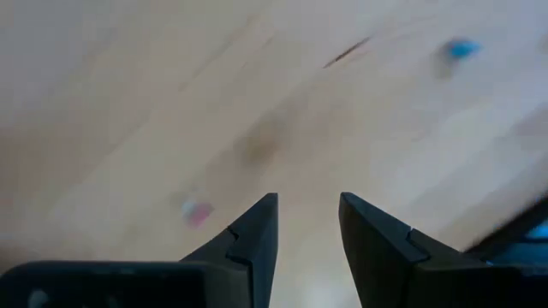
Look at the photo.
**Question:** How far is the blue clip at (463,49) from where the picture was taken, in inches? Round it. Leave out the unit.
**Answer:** 8

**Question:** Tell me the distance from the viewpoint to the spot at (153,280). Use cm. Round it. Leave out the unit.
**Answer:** 4

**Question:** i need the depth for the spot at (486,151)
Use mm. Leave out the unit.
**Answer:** 235

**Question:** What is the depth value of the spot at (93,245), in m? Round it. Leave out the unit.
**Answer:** 0.20

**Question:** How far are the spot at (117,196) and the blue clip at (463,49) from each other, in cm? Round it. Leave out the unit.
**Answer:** 27

